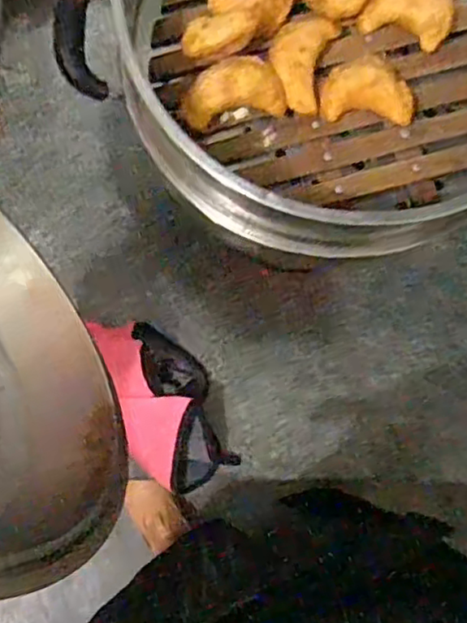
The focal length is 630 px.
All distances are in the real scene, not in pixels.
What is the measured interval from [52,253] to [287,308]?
26.5 centimetres

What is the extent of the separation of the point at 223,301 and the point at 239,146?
20.5cm

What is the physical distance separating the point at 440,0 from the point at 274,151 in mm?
163

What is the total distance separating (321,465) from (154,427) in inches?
7.75

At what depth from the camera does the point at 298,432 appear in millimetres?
694

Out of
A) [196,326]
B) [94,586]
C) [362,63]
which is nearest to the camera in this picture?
[362,63]

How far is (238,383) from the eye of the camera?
0.685 metres

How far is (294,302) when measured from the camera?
0.705 metres

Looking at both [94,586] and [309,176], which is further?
[94,586]

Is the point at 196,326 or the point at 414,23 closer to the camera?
the point at 414,23

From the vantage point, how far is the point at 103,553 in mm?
1235

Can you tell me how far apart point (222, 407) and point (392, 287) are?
227 millimetres

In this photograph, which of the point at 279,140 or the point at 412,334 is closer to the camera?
the point at 279,140

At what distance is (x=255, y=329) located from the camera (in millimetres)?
695

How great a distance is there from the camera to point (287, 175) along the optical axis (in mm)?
529

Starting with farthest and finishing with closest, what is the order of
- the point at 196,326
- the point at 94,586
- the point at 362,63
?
1. the point at 94,586
2. the point at 196,326
3. the point at 362,63

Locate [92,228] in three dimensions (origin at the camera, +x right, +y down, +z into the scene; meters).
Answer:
(-0.155, -0.090, 0.702)

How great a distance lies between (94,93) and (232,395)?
0.329 metres

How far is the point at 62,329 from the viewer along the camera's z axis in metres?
0.422

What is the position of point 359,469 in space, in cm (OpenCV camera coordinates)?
(13.9, 17.5, 69.5)

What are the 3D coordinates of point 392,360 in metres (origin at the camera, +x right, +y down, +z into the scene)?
(0.176, 0.055, 0.716)

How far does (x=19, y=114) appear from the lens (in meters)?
0.714

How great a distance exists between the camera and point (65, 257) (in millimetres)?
695
